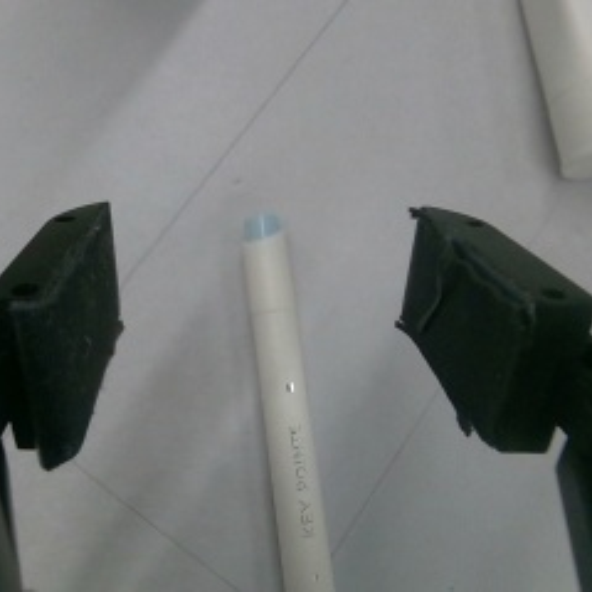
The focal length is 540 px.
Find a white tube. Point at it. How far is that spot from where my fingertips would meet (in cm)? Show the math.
Where the fingertips would meet: at (250, 272), depth ~ 10.8 cm
White tube: at (267, 275), depth ~ 14.7 cm
Ahead = object depth - fingertip depth = 14.7 - 10.8 = 3.9 cm
Right of the fingertips ~ 0.6 cm
Down from the fingertips ~ -0.1 cm
Distance = sqrt(ahead**2 + right**2 + down**2) = sqrt(3.9**2 + 0.6**2 + (-0.1)**2) = 3.9 cm
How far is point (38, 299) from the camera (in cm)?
7.7
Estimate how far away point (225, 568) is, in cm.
14.3
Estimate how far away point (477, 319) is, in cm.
8.6
